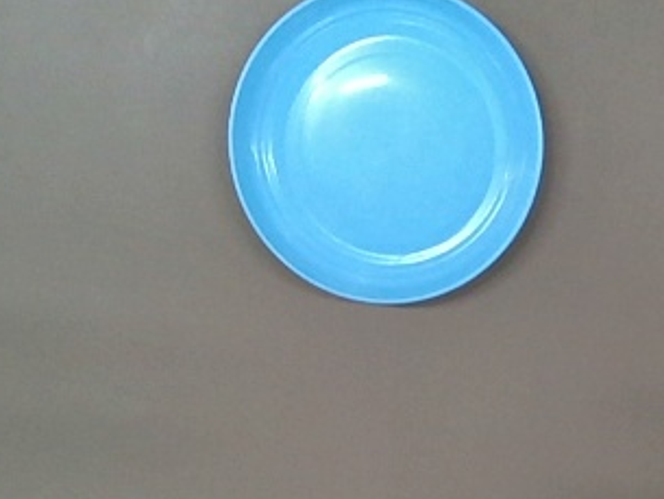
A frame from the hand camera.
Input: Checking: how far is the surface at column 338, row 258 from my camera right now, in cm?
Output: About 57 cm.
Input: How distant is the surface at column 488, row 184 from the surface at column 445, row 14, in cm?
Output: About 11 cm, straight-line.
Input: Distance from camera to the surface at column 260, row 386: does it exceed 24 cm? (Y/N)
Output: Y
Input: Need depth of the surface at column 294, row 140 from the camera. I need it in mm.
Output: Somewhere near 573 mm.
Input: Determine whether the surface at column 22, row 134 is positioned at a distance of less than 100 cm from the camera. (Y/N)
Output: Y
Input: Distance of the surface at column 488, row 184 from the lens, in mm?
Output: Around 549 mm.
